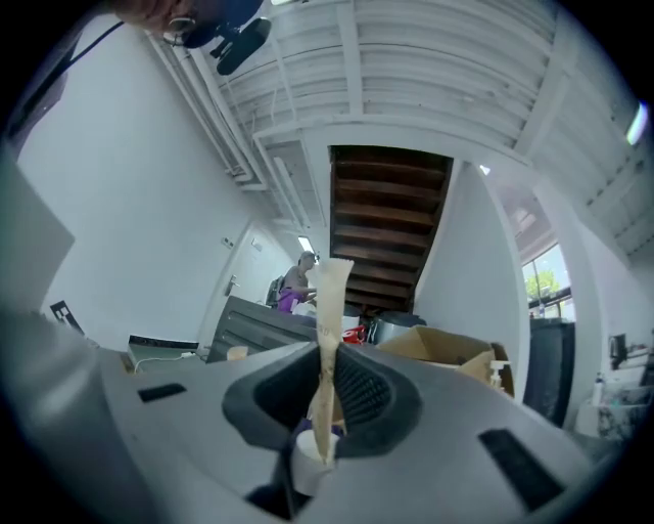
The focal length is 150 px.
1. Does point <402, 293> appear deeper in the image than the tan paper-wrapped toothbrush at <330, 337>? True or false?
True.
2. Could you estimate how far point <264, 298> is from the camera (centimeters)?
Approx. 283.4 centimeters.
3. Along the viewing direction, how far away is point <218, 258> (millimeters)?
Approx. 1778 millimeters.
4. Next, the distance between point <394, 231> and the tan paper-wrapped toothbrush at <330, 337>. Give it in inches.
Approx. 75.2 inches.
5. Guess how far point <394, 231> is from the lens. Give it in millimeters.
Approx. 1772 millimeters.
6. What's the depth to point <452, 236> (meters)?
Approx. 1.331 meters.
